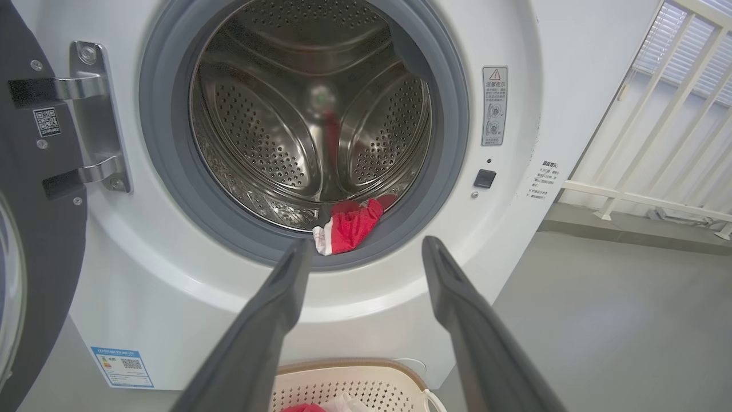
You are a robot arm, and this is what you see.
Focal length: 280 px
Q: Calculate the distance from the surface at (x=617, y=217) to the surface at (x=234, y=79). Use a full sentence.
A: The direct distance between the surface at (x=617, y=217) and the surface at (x=234, y=79) works out to 185.3 cm.
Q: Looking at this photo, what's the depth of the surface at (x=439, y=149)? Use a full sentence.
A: As far as I can tell, the surface at (x=439, y=149) is 30.8 cm from the camera.
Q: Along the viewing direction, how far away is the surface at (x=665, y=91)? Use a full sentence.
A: In camera coordinates, the surface at (x=665, y=91) has a depth of 116.0 cm.
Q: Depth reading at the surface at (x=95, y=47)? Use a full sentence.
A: The surface at (x=95, y=47) sits 21.3 cm from the camera.
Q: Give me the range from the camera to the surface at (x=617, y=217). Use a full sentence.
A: The camera sees the surface at (x=617, y=217) at a depth of 143.4 cm.
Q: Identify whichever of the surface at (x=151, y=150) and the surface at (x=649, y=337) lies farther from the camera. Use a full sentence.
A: Of the two, the surface at (x=151, y=150) and the surface at (x=649, y=337), the farther is the surface at (x=649, y=337).
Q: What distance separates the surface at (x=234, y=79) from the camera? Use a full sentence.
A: Measured from the camera, the surface at (x=234, y=79) is 54.4 cm away.
